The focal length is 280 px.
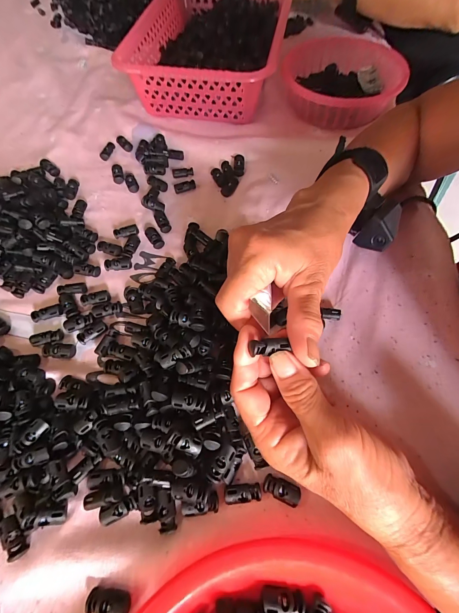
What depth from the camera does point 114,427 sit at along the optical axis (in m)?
0.223

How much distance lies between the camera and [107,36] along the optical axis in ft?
1.734

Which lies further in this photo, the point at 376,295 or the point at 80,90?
the point at 80,90

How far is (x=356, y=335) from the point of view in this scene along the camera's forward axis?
10.69 inches

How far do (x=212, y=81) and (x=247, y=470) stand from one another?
0.432 metres

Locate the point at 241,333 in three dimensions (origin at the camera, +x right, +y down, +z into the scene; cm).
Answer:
(0.8, 1.8, 19.0)

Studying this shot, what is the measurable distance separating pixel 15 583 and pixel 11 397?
0.127 m

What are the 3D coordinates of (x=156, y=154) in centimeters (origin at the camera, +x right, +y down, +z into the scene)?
(-9.5, -20.0, 36.9)

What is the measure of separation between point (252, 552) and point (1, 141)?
582 mm

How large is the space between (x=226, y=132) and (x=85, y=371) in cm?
37.3

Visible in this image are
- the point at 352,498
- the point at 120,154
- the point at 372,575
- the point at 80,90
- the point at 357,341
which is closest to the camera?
the point at 352,498

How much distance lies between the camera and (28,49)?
20.29 inches

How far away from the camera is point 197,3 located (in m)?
0.487

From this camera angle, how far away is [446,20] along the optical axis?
1.417 feet

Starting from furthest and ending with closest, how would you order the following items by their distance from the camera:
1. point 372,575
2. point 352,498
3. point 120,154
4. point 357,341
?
point 120,154, point 357,341, point 372,575, point 352,498

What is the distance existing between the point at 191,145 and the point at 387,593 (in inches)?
18.76

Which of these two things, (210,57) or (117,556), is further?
(210,57)

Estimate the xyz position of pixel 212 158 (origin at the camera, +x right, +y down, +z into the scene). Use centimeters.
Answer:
(-2.3, -20.1, 38.1)

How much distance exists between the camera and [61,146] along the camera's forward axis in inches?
15.42

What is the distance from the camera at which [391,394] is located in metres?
0.246

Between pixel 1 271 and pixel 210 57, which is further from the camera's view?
pixel 210 57

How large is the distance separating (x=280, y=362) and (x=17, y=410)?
0.718ft

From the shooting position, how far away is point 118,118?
41.9 cm
